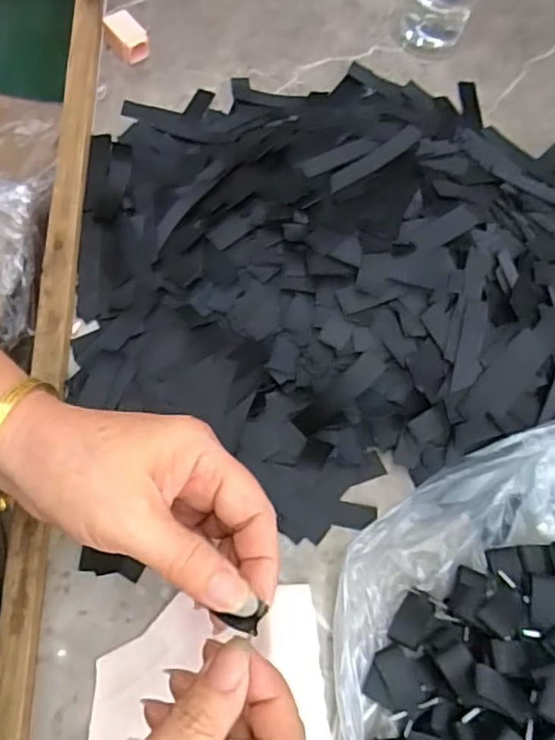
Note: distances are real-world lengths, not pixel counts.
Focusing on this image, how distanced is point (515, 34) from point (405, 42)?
100 mm

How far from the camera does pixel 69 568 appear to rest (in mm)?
349

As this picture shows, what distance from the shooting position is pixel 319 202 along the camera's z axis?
36.8 centimetres

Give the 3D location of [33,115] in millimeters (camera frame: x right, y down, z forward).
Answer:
(-296, -308, 686)

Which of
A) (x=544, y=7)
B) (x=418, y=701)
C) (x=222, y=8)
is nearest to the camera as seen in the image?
(x=418, y=701)

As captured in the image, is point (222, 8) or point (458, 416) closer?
point (458, 416)

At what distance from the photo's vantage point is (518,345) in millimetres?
385

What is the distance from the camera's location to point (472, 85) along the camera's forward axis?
0.521 m

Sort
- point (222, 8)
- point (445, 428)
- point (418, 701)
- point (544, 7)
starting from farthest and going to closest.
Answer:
point (544, 7)
point (222, 8)
point (445, 428)
point (418, 701)

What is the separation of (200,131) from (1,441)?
0.313m

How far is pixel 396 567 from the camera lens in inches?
14.63

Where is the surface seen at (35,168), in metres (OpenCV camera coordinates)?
(-0.283, -0.234, 0.662)

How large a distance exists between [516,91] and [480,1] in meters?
0.089

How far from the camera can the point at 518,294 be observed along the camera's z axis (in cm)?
39.5

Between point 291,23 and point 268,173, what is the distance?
21.6cm

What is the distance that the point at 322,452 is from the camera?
1.249 feet

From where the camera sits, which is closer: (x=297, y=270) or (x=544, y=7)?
(x=297, y=270)

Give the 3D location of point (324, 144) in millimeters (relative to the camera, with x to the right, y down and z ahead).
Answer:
(29, -153, 408)

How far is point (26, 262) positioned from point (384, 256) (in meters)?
0.420

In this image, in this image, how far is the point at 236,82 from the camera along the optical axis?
485 millimetres

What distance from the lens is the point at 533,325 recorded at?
39.0 centimetres

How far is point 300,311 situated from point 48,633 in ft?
0.769

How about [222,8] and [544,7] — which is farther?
[544,7]
